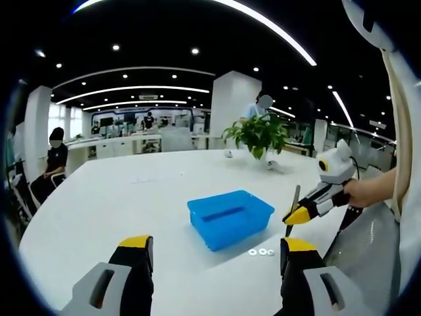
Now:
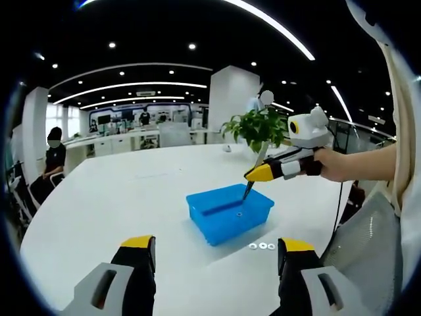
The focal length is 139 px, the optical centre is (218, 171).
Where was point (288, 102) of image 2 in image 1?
[290, 108]
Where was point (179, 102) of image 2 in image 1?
[181, 106]
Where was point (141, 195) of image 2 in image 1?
[142, 199]
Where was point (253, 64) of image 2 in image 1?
[255, 69]
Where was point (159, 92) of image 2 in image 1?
[162, 96]
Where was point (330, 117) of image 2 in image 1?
[331, 122]
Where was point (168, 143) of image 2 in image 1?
[169, 148]
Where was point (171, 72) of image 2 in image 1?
[174, 76]
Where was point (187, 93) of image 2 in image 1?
[189, 97]
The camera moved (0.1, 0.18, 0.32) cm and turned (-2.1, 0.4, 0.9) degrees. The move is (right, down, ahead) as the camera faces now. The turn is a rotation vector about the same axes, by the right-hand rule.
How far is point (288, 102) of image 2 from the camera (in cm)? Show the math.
Match in image 1: (290, 108)
Lens distortion: too large to triangulate
Depth by eye ≈ 398.3 cm
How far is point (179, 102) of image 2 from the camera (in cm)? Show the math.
Match in image 1: (181, 106)
Lens distortion: too large to triangulate
Depth by eye ≈ 453.5 cm
